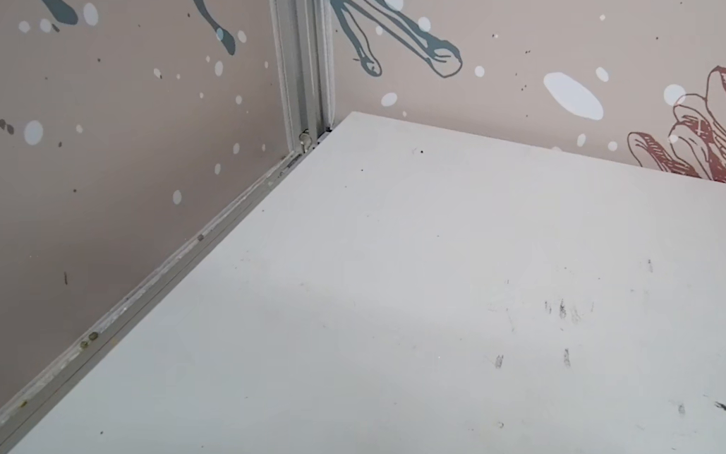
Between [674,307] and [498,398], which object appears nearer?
[498,398]

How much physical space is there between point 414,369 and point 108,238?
0.748ft

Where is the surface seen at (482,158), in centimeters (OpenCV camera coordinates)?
(11.6, -6.0, 44.0)

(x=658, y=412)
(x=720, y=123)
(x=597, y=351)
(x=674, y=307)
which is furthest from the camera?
(x=720, y=123)

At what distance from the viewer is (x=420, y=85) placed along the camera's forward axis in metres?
0.492

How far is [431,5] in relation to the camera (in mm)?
452

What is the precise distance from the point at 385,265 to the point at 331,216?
0.223 feet

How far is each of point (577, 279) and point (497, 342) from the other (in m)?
0.084

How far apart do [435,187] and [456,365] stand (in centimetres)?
17.7

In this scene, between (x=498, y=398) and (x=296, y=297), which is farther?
(x=296, y=297)

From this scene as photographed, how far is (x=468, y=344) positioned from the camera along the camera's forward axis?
0.267 meters

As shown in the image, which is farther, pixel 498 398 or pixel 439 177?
pixel 439 177

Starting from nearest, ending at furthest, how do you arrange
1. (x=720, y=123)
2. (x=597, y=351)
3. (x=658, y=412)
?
(x=658, y=412) → (x=597, y=351) → (x=720, y=123)

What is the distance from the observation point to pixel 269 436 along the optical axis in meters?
0.231

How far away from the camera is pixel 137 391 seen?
10.08 inches

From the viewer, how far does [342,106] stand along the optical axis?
53.6 cm

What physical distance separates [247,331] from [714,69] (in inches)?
16.86

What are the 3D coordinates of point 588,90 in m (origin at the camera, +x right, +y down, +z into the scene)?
(0.216, -0.122, 0.429)

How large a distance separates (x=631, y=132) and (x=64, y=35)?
443 mm

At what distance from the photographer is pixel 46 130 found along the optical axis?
30.7 centimetres

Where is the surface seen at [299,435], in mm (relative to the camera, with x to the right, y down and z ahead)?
(-28, 92, 231)

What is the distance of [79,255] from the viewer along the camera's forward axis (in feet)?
1.107

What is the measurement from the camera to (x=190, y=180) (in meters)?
0.416
